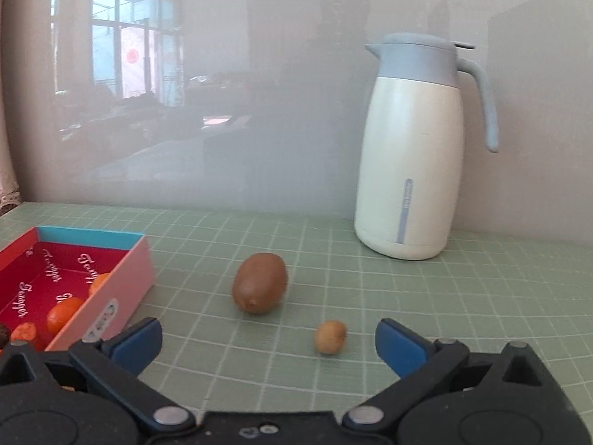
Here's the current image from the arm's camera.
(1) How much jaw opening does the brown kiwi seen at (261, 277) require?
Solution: To grasp the brown kiwi seen at (261, 277), the gripper must open about 1.7 inches.
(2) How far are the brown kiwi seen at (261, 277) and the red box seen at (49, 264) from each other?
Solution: In the real scene, the brown kiwi seen at (261, 277) and the red box seen at (49, 264) are separated by 10.7 inches, point to point.
